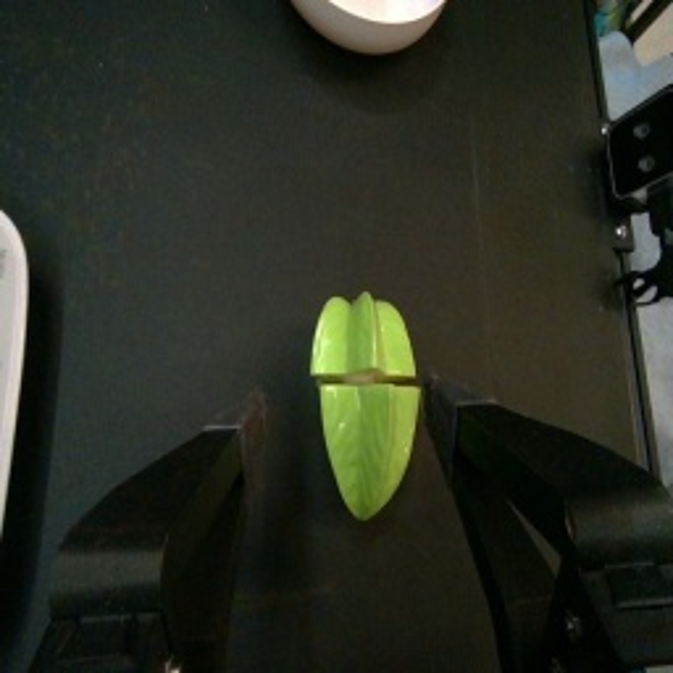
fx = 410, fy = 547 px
What margin of depth does the point at x=490, y=361 have over the point at x=116, y=448? No need to be exact.
=> 5 cm
How far does the point at x=116, y=245 lie from the point of view of this shot? No need to be exact.
=> 19 cm
what is distance of the point at x=161, y=148 to the camera
No need to be exact.
=> 20 cm
Is the camera more than 54 cm away from the point at x=248, y=111? Return a boolean.
=> false
Taking depth into account, what's the distance between the point at x=203, y=272 and the point at x=161, y=148? No need to be exact.
=> 5 cm
